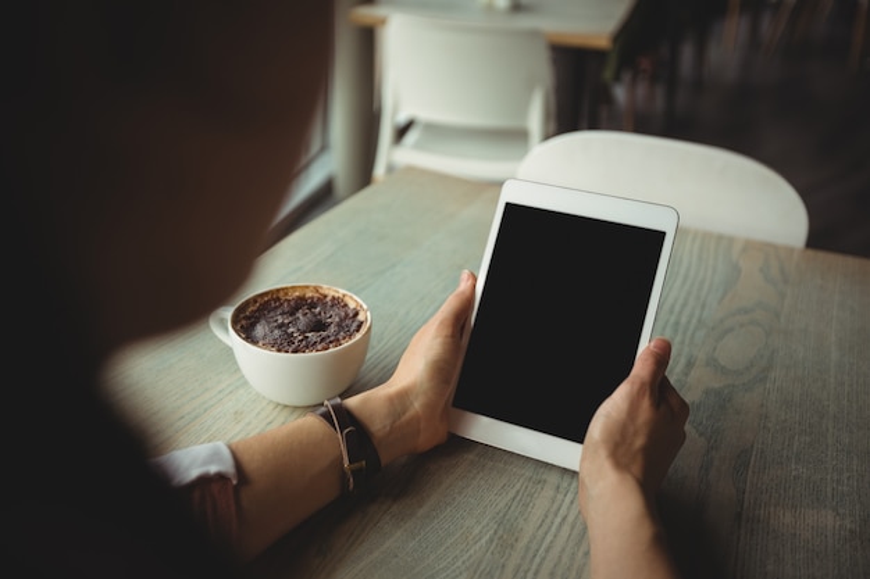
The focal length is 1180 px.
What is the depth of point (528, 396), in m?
0.842
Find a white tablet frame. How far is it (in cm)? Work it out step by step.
Pixel: (573, 207)
Endpoints: (509, 449), (601, 193)
Size in pixels = √((601 - 509)² + (449 - 193)²) = 272 px
Physical size ≈ 19.8 cm
Depth = focal length · physical size / size in pixels = 1180 · 19.8 / 272 = 85.9 cm
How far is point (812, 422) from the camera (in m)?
0.874
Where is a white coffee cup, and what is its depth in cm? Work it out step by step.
Pixel: (295, 364)
Endpoints: (211, 329), (363, 361)
Size in pixels = √((363 - 211)² + (361 - 329)²) = 155 px
Physical size ≈ 11.2 cm
Depth = focal length · physical size / size in pixels = 1180 · 11.2 / 155 = 85.3 cm
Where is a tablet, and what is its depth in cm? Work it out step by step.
Pixel: (559, 315)
Endpoints: (503, 449), (606, 196)
Size in pixels = √((606 - 503)² + (449 - 196)²) = 273 px
Physical size ≈ 19.9 cm
Depth = focal length · physical size / size in pixels = 1180 · 19.9 / 273 = 86.0 cm
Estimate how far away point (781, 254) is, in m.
1.138
